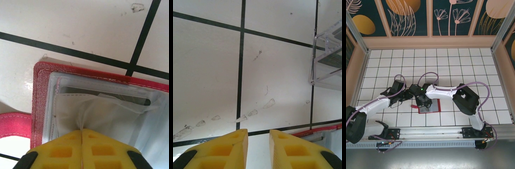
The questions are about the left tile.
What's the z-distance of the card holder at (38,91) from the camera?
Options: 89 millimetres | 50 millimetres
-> 89 millimetres
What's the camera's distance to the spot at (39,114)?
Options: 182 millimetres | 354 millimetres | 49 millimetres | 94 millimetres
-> 94 millimetres
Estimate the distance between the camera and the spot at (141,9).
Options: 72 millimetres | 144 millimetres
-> 72 millimetres
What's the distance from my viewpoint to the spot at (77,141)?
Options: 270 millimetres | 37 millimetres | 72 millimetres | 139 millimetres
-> 72 millimetres
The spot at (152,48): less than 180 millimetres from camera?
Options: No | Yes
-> Yes
